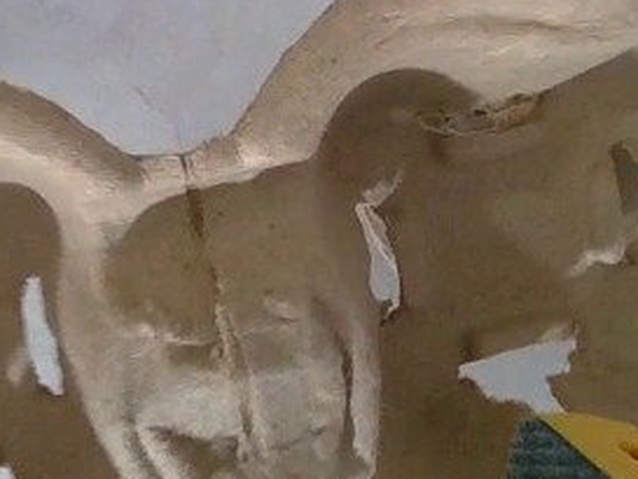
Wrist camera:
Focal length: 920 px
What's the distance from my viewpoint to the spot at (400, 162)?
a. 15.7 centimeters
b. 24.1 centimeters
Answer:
a
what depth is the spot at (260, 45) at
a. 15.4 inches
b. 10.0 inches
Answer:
a
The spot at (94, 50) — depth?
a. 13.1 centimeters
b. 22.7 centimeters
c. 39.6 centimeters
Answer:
c
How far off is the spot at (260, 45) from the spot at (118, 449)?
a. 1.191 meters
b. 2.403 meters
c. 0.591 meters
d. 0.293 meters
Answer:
d
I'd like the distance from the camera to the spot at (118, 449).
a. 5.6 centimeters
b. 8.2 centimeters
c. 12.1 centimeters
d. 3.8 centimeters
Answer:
c
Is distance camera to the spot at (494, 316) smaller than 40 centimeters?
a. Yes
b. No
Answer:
a
